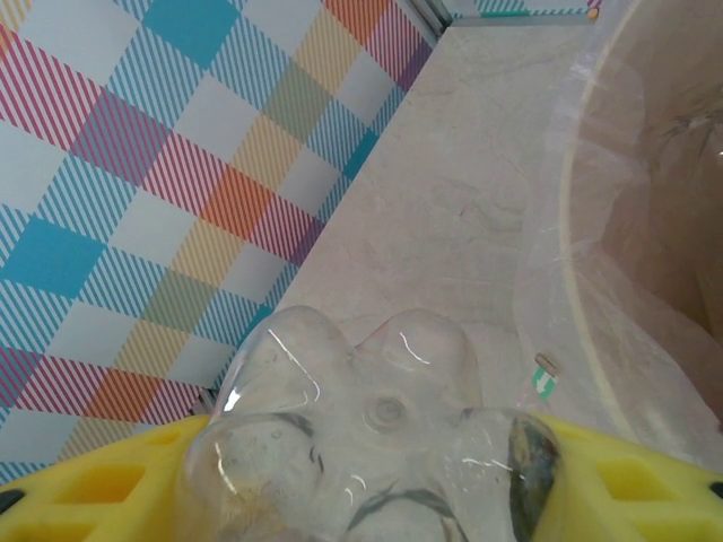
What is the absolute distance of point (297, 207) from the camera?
2.364 feet

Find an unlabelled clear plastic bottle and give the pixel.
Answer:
[373,395]

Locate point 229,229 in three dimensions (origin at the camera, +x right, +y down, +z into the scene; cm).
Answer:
(-19.1, -6.4, 66.9)

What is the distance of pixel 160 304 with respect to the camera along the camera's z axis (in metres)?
0.65

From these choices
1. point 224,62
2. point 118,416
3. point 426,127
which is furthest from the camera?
point 118,416

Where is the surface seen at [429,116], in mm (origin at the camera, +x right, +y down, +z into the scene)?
(105, -221, 630)

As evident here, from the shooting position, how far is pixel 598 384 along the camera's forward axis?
0.349ft

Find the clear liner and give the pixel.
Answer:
(565,340)

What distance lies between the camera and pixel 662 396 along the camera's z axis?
109 millimetres

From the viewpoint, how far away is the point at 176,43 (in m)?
0.54

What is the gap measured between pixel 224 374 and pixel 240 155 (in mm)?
376

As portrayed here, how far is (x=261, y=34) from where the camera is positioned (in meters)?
0.59

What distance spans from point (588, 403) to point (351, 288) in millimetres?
502

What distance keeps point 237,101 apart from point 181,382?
45.1 centimetres

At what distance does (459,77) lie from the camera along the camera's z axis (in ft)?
2.03

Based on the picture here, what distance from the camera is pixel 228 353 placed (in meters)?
0.76

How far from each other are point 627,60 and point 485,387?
1.154 feet

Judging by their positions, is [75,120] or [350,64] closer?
[75,120]

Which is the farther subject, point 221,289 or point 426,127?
point 221,289
